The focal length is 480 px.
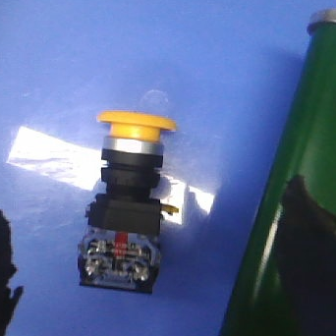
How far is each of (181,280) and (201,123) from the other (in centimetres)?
7.9

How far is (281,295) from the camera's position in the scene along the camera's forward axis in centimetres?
18.1

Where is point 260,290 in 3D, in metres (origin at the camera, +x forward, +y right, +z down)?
(0.182, 0.033, 0.044)

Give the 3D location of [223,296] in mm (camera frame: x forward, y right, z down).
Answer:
(244, 27, 62)

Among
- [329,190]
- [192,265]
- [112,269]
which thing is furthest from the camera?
[192,265]

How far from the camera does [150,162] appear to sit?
21.8 centimetres

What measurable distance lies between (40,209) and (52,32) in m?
0.09

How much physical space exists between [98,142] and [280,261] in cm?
14.3

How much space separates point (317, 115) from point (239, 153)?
6.7cm

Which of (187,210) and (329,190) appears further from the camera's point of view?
(187,210)

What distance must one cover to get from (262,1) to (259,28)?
0.02 m

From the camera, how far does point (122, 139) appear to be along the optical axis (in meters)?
0.22

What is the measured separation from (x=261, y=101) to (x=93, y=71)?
8.9 cm

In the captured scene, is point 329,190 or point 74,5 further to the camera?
point 74,5

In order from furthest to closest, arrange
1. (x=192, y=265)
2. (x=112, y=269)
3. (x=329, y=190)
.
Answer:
(x=192, y=265)
(x=112, y=269)
(x=329, y=190)

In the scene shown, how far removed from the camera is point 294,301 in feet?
0.38

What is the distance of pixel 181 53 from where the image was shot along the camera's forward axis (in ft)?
0.82

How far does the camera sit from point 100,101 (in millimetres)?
247

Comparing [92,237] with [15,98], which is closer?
[92,237]

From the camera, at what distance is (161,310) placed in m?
0.24

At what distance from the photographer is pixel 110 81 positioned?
248 mm

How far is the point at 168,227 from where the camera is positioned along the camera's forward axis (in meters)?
0.24

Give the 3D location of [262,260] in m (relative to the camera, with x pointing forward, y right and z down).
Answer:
(0.185, 0.035, 0.034)
